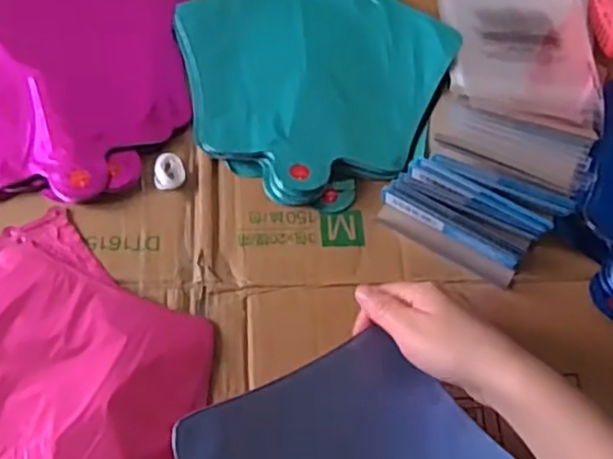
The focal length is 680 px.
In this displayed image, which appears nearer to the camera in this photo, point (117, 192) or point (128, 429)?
point (128, 429)

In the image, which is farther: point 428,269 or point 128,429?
point 428,269

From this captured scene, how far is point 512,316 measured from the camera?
19.87 inches

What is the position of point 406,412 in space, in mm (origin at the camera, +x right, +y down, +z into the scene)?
(67, 124, 442)

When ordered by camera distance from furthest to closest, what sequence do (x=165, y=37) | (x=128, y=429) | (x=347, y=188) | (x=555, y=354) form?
(x=165, y=37), (x=347, y=188), (x=555, y=354), (x=128, y=429)

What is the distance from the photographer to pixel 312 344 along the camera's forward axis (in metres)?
0.488

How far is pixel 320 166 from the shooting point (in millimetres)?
541

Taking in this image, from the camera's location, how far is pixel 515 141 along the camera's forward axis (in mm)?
570

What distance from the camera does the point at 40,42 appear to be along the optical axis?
0.592 metres

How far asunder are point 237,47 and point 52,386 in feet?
1.073

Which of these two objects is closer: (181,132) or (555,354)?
(555,354)

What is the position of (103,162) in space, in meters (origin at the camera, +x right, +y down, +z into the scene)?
(-0.159, -0.050, 0.539)

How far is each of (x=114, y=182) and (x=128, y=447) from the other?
210mm

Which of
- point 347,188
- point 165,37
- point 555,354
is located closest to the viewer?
point 555,354

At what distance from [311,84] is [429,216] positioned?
16.0 cm

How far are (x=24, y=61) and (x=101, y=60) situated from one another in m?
0.063

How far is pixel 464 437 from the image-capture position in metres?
0.439

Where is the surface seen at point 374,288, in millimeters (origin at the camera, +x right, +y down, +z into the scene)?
(45, 41, 451)

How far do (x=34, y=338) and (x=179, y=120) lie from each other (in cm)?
21.4

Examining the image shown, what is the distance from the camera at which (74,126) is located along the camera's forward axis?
0.554 m

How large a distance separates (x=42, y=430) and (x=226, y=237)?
7.55 inches

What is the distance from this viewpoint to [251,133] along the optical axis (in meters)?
0.558

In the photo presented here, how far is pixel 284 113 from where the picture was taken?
1.873ft
